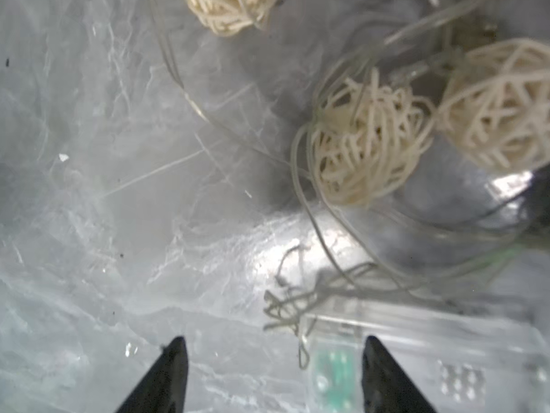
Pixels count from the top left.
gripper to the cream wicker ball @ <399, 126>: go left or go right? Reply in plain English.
From the hand's current position, the cream wicker ball @ <399, 126> is to the right.
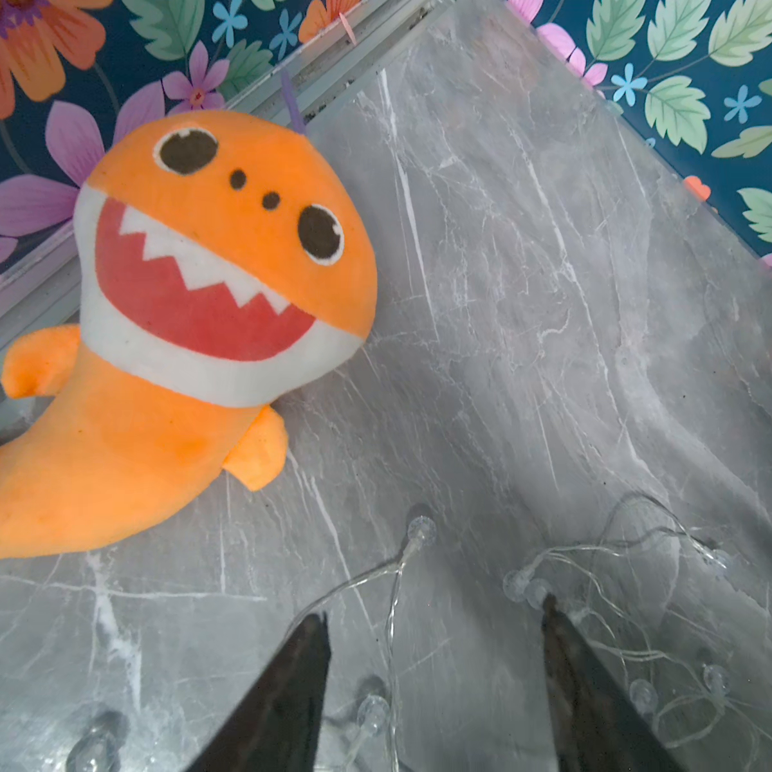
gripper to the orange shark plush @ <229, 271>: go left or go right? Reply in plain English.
From the hand's current position, the orange shark plush is to the left.
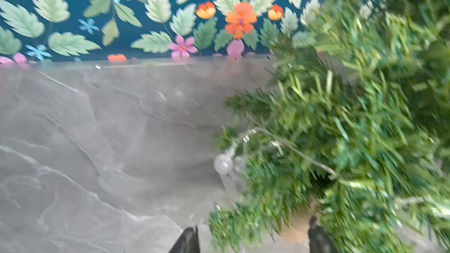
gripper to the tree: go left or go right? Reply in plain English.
From the hand's current position, the tree is to the right.
